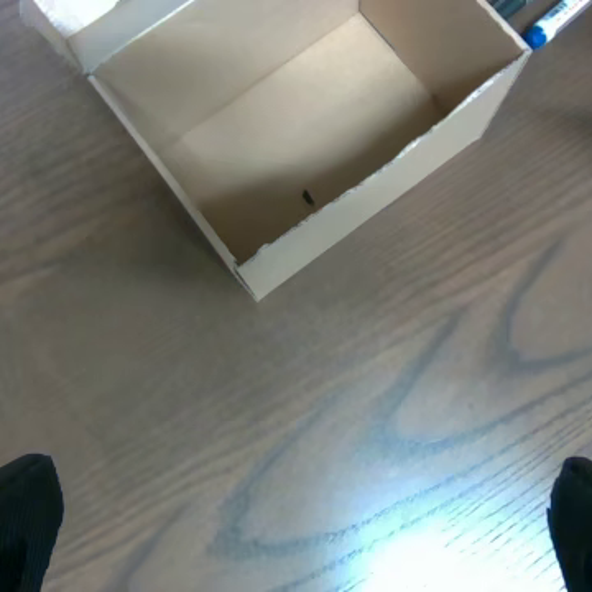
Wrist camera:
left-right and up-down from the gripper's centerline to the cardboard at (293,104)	left by 0 inches / up by 1 inch
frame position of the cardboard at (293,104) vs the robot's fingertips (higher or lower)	higher
